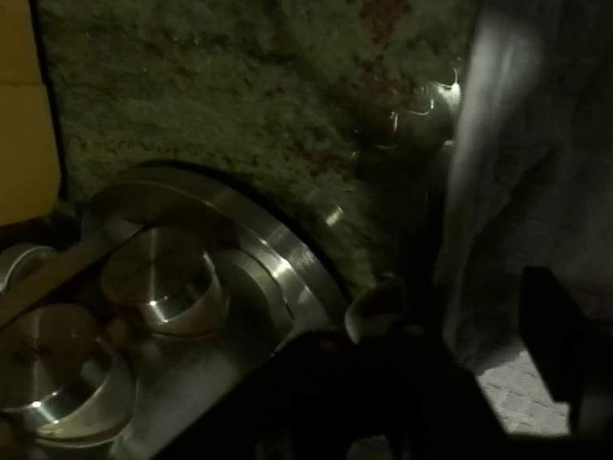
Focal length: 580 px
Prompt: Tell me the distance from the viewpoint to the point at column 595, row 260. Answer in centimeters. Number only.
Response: 19.4

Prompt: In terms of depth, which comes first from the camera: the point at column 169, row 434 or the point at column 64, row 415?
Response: point at column 64, row 415

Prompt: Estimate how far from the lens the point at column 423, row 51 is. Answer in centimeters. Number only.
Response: 20.9

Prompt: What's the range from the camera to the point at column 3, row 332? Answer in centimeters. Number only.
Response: 22.2

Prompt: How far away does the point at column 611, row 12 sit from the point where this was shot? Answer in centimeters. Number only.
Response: 16.2

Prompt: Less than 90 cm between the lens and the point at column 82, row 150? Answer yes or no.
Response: yes

